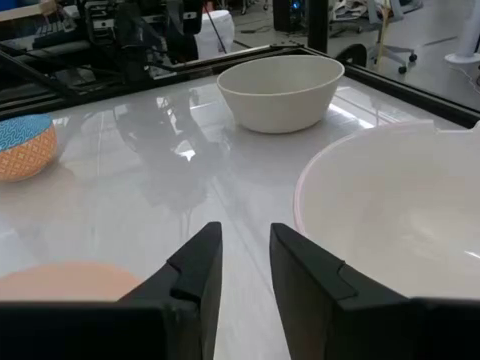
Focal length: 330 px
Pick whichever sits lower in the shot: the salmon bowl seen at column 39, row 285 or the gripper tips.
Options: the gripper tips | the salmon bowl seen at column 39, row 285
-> the salmon bowl seen at column 39, row 285
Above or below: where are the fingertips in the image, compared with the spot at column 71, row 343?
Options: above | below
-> above
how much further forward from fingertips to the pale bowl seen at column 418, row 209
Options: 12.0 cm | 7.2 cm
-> 12.0 cm
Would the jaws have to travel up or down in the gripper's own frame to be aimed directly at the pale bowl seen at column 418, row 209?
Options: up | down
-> down
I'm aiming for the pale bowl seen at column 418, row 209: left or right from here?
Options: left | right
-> right
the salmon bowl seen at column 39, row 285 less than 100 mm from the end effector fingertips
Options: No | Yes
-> No
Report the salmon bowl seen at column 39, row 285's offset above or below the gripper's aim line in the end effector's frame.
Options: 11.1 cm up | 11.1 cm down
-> 11.1 cm down
